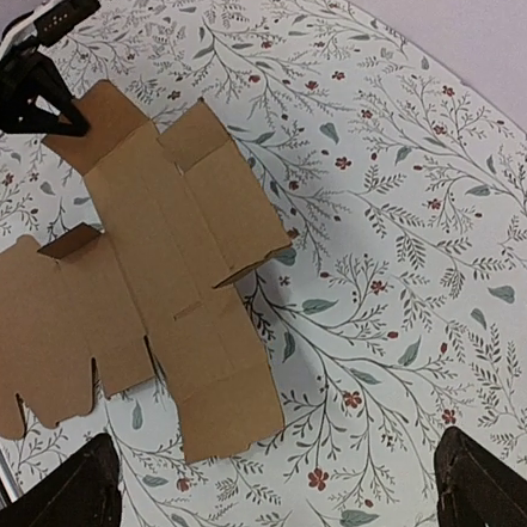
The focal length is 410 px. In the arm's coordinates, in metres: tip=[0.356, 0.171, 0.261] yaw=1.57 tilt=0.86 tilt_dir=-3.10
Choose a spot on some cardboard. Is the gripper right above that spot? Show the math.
Cardboard: pixel (189, 216)
Spot straight below the gripper: (292, 433)
Error right in the image ~ -0.078 m
Error up in the image ~ 0.176 m
Image right, in the arm's axes = (cos(yaw), sin(yaw)) = (cos(1.57), sin(1.57)) = (0.001, 1.000)
Image up, in the arm's axes = (-sin(yaw), cos(yaw)) = (-1.000, 0.001)
Move = error right * image right + error up * image up = -0.078 * (0.001, 1.000) + 0.176 * (-1.000, 0.001) = (-0.176, -0.078) m
Goal = tip + move = (0.356, 0.171) + (-0.176, -0.078) = (0.180, 0.093) m
Length of the move = sqrt((-0.176)**2 + (-0.078)**2) = 0.193 m
Lined up (within 0.02 m)? 0.193 >= 0.02, so no
